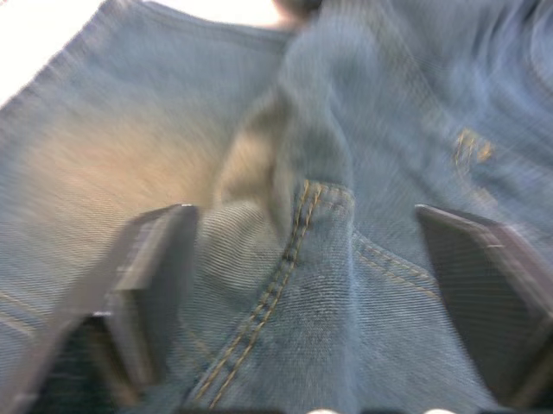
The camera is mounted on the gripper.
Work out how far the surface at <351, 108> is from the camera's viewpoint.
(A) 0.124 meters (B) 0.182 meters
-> B
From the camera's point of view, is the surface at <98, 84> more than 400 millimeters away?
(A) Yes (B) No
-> B
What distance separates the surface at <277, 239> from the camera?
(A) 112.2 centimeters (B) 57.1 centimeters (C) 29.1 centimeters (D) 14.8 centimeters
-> D
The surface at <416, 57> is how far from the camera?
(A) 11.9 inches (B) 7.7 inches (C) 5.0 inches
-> B
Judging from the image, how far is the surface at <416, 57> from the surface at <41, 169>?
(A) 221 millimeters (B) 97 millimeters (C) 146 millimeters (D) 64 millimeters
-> A
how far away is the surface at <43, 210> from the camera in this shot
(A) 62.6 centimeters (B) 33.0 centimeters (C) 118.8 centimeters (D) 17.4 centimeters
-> D
